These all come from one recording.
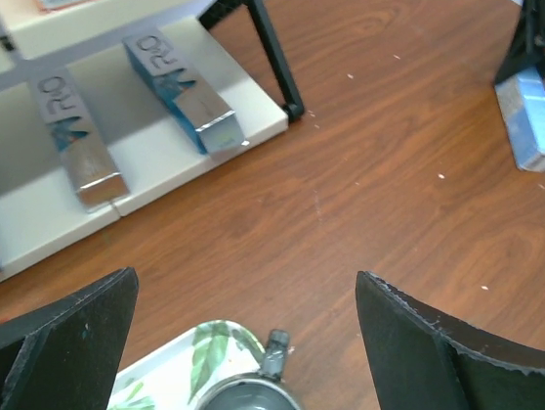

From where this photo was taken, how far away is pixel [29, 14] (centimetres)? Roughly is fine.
23 cm
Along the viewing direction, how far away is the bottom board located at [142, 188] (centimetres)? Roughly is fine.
41 cm
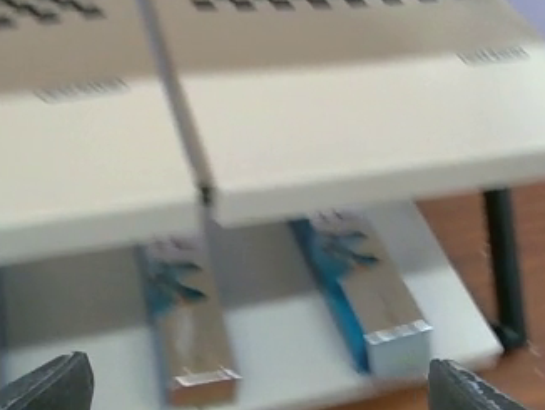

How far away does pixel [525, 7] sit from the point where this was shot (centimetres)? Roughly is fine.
64 cm
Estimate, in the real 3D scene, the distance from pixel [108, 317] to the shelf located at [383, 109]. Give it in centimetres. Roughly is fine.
26 cm
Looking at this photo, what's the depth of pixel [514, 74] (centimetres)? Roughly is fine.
37 cm
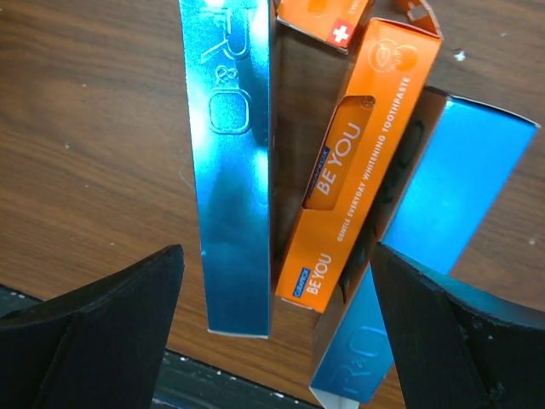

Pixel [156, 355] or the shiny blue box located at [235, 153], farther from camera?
the shiny blue box located at [235, 153]
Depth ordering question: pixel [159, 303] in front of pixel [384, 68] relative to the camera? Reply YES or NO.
YES
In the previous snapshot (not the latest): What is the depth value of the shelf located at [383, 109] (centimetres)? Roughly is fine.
34 cm
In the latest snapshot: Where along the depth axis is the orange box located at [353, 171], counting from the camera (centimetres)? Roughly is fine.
17 cm
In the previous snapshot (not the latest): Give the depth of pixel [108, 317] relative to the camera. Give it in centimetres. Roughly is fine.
48 cm
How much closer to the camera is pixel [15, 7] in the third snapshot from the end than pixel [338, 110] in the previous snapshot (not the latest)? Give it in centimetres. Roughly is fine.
10 cm
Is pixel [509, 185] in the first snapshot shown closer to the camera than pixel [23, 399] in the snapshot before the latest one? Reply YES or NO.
NO
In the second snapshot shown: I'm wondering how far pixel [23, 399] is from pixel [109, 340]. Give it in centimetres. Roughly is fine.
36 cm
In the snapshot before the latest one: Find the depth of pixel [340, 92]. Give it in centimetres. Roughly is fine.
35 cm
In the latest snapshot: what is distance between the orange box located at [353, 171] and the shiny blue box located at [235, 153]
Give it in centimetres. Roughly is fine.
6 cm
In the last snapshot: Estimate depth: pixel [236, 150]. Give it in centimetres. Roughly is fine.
16 cm
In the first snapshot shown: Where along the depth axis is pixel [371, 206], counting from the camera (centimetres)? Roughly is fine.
44 cm
